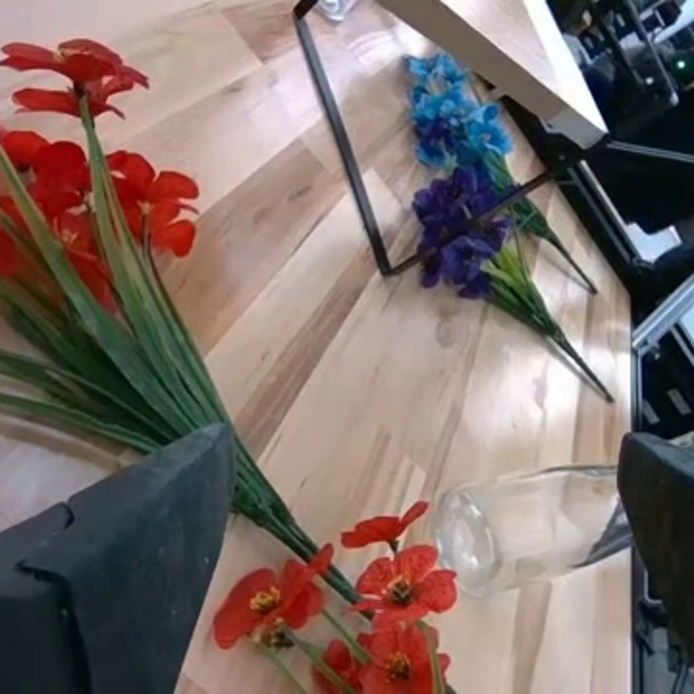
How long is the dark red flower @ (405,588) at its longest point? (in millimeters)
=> 31
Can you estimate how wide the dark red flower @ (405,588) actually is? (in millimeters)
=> 19
